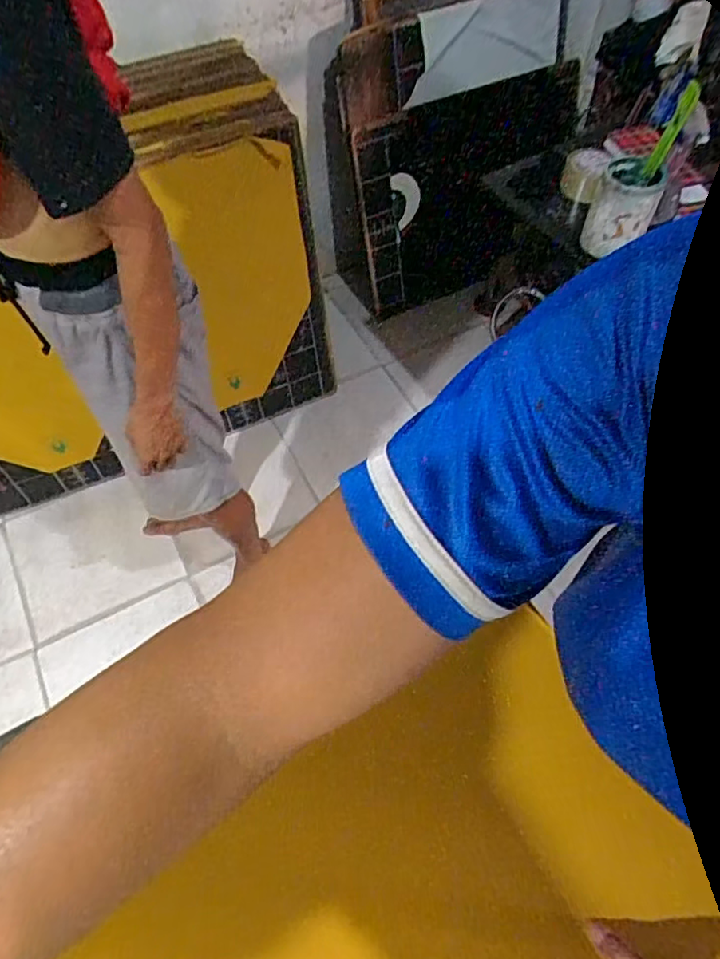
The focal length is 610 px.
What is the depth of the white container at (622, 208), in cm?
100.2
